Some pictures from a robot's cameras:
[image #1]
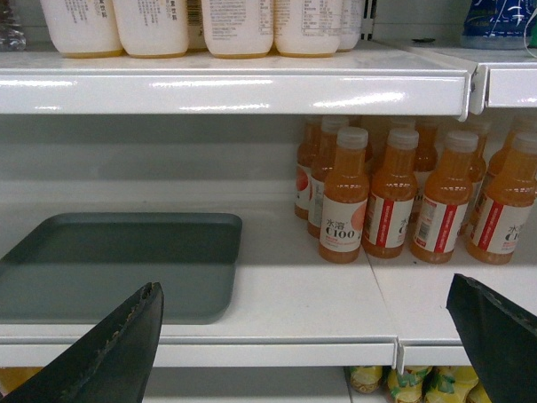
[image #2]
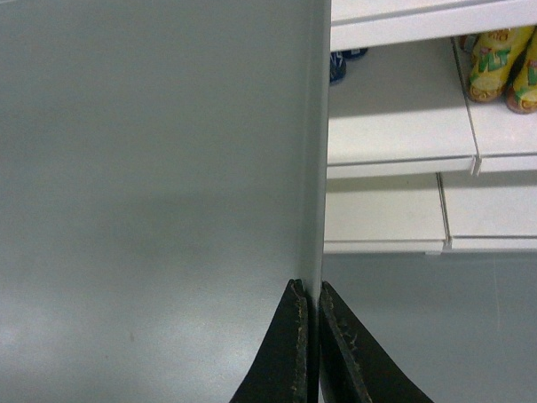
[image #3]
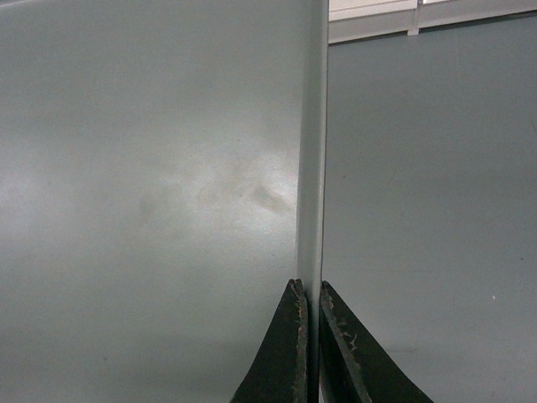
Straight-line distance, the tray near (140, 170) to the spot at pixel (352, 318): 9.2 cm.
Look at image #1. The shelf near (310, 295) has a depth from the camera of 46.9 cm.
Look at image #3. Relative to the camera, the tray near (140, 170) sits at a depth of 13.1 cm.
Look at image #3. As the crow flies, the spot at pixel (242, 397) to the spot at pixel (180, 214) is 7.2 cm.
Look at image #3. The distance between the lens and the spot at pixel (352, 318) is 8.0 cm.
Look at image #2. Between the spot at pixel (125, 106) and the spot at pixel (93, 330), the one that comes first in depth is the spot at pixel (93, 330).
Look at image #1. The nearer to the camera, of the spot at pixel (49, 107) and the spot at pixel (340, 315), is the spot at pixel (49, 107).
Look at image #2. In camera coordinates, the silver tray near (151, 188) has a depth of 12.7 cm.
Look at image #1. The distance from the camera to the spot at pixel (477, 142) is 46.1 cm.
